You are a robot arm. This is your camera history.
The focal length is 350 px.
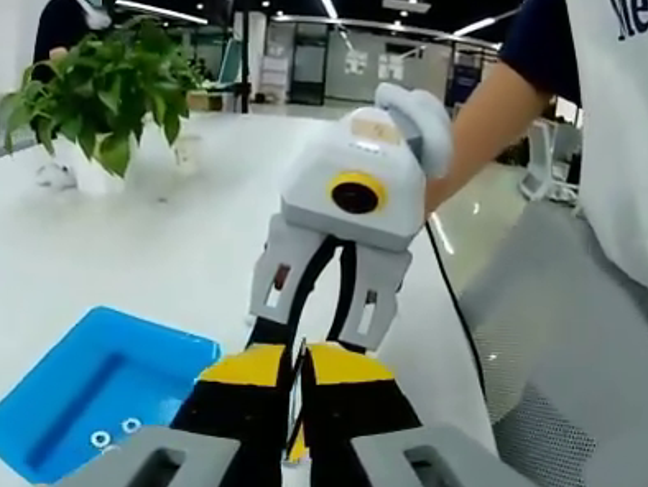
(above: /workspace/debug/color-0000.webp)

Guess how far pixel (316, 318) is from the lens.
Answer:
Looks like 37.4 cm.
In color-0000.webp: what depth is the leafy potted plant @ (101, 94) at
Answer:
Maybe 40.6 cm.
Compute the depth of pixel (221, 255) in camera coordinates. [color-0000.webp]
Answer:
The depth is 46.0 cm.
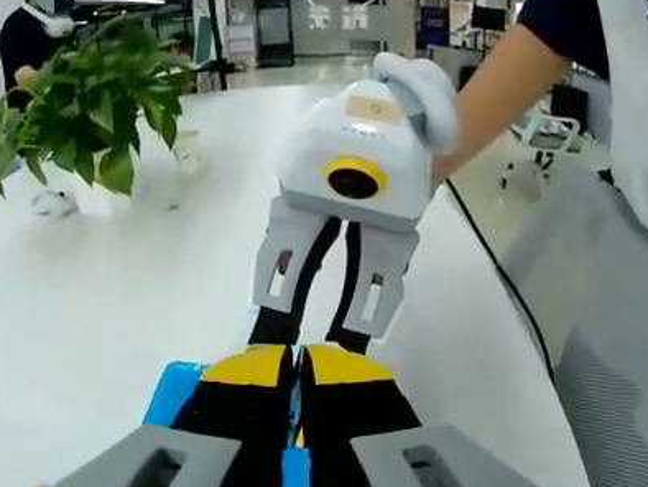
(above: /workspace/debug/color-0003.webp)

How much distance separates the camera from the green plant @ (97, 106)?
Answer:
Close to 37.0 cm.
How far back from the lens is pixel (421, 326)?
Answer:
Depth: 35.5 cm.
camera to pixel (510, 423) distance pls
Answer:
24.8 cm, roughly.
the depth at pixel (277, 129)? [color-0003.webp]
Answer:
It's about 95.8 cm away.
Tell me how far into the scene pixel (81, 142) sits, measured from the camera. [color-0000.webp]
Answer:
Its depth is about 44.1 cm.
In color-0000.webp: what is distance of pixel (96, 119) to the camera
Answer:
It's roughly 45.2 cm from the lens.
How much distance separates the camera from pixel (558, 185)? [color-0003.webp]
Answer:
Maybe 34.2 cm.
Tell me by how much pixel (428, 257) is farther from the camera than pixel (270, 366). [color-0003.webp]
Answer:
Close to 35.1 cm.
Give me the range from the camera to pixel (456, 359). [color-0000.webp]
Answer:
It's roughly 32.8 cm from the lens.
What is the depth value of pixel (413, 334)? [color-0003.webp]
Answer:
About 34.8 cm from the camera.
